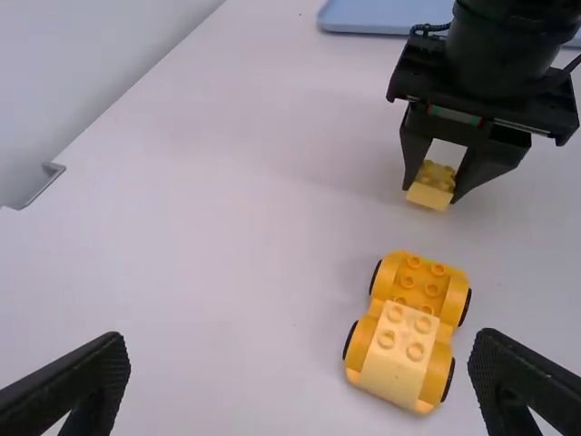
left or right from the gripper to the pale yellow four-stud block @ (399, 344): right
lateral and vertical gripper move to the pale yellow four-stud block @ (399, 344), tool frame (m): 0.055 right, 0.073 down
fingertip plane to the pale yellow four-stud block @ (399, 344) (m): 0.074
